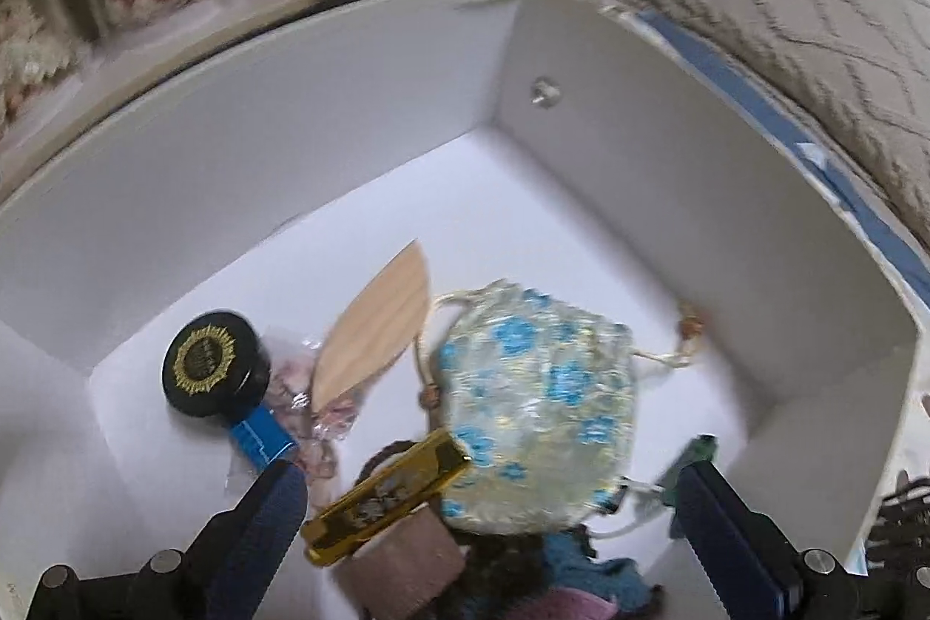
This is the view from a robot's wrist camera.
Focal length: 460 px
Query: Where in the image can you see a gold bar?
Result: column 385, row 498
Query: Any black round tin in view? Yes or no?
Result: yes
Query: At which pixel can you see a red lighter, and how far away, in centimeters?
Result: This photo doesn't show any red lighter.
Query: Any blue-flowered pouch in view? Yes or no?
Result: yes
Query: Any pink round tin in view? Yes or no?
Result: no
